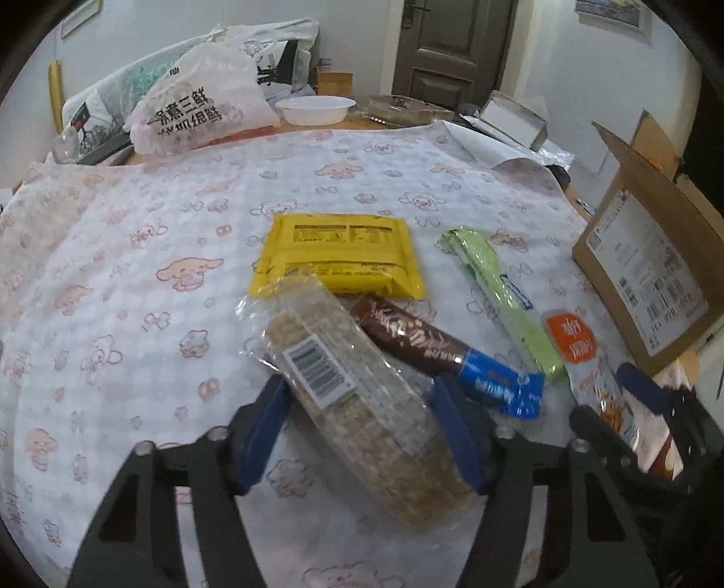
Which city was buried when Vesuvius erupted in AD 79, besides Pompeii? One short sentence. Herculaneum was also buried by the eruption.
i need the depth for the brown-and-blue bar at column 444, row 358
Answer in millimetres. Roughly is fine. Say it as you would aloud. One hundred twenty-eight millimetres
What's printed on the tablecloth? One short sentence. It has pinkish cartoon animal drawings over a pale checked background.
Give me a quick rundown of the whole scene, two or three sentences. A gripper is over a cloth-covered table with several packaged items near the middle, and a clear-wrapped block sits between or just past its fingers. An open cardboard box stands on the right. Plastic bags and a bowl are at the far end, with a dark door behind.
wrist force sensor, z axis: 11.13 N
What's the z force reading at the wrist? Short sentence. The wrist z force reads 11.13 N.
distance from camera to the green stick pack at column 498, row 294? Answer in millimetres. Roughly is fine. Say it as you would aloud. One hundred sixty-three millimetres
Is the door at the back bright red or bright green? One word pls Neither.
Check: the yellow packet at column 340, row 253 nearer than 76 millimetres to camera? No
